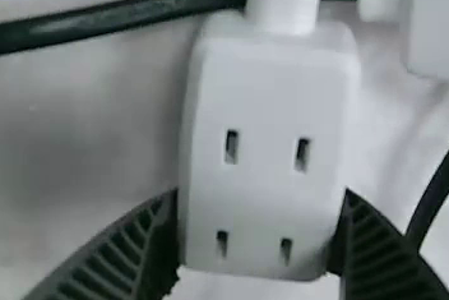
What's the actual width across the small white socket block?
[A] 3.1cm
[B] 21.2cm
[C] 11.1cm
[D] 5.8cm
[A] 3.1cm
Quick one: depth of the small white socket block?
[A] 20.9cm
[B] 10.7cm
[B] 10.7cm
